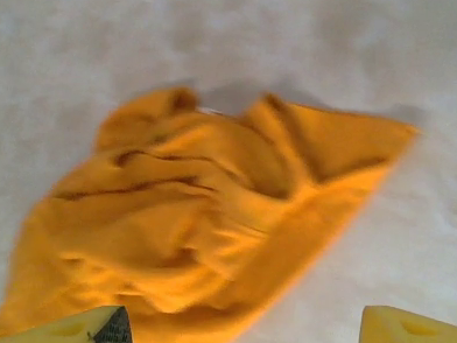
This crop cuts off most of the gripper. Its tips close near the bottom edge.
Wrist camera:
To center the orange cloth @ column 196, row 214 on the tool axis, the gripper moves 27 mm left and 82 mm down.
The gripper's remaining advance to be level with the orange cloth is 169 mm.
